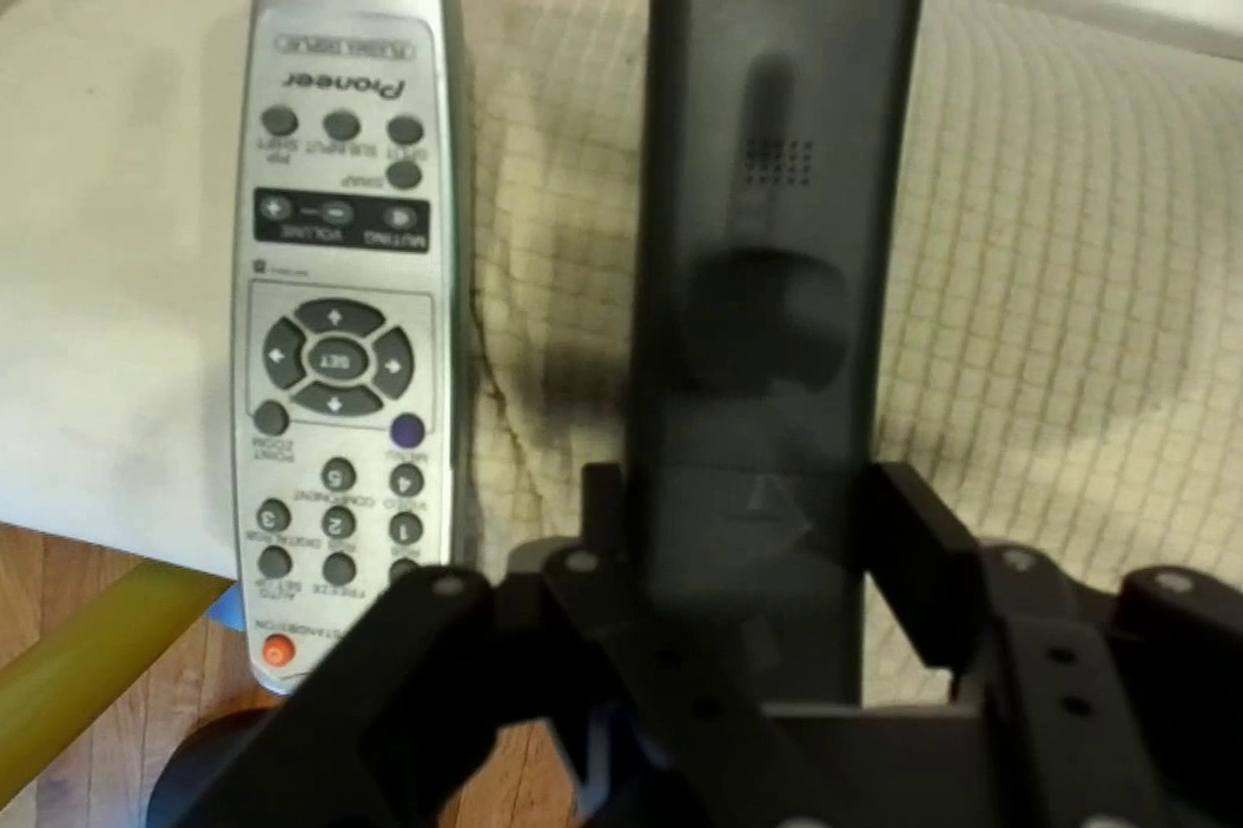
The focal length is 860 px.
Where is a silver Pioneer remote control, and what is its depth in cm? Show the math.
Pixel: (341, 293)
Edges: (233, 346), (467, 346)
Size in the image = 467 − 233 = 234 px
True size ≈ 4.8 cm
Depth = focal length × true size ÷ size in the image = 860 × 4.8 ÷ 234 = 17.6 cm
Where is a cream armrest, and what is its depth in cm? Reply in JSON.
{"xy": [58, 319], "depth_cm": 20.2}
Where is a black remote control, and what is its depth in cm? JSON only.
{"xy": [765, 412], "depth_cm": 16.7}
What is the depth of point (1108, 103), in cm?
21.0
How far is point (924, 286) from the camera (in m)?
0.191
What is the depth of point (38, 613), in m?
1.026
